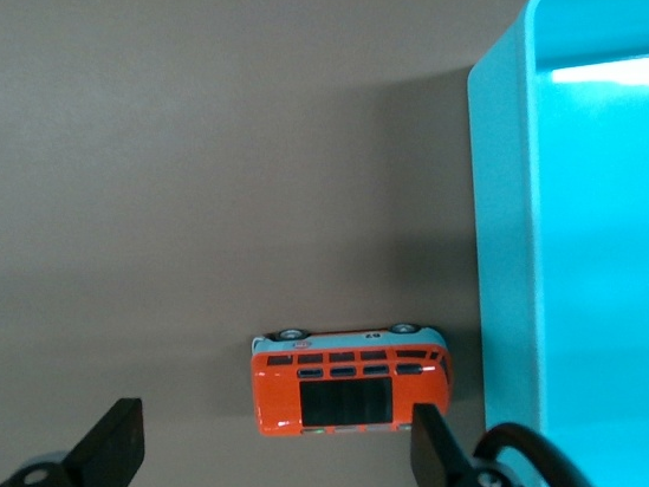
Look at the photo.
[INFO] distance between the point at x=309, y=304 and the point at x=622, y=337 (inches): 8
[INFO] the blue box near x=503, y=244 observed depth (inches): 9
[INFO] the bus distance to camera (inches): 10
